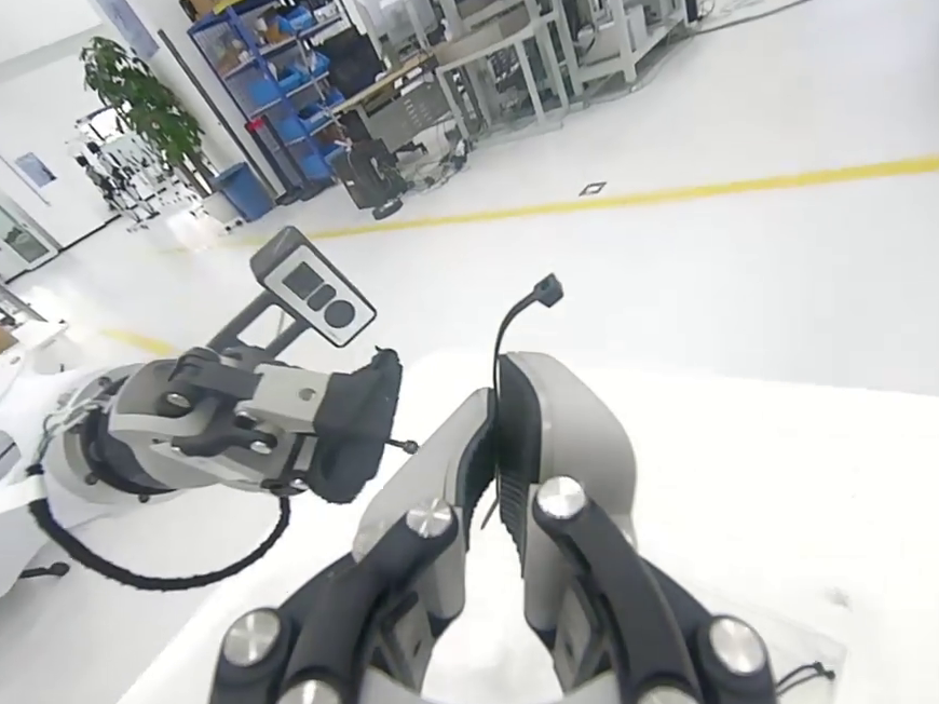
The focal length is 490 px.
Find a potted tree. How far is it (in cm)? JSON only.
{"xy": [123, 81], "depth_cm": 435.2}
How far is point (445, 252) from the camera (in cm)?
266.5
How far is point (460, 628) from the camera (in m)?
0.378
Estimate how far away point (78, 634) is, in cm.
170.9
